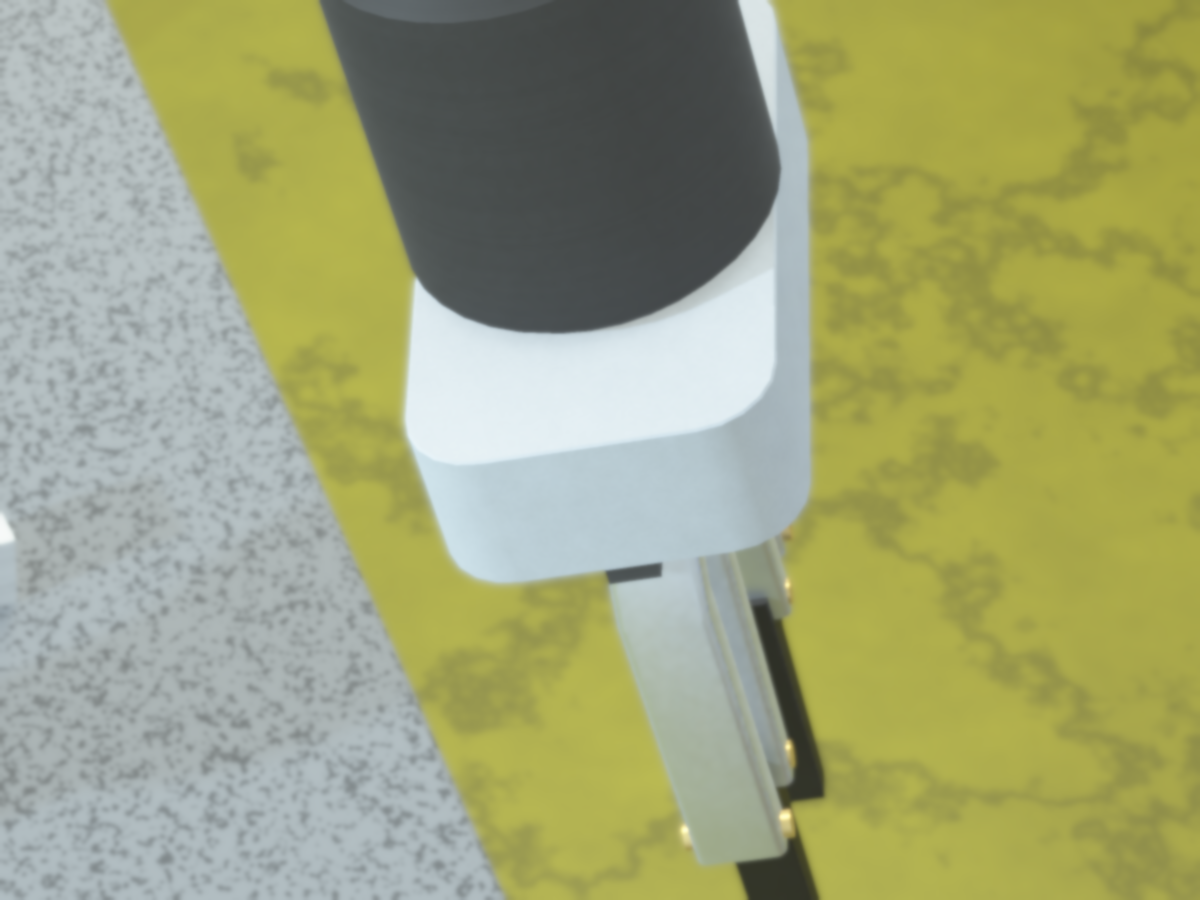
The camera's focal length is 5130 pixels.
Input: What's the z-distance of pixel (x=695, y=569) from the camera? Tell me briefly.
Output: Pixel (x=695, y=569) sits 2.6 feet from the camera.
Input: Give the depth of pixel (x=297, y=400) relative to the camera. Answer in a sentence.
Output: The distance from the camera to pixel (x=297, y=400) comes out to 8.1 feet.
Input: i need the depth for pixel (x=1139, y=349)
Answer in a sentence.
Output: From where the picture was taken, pixel (x=1139, y=349) is about 8.3 feet away.
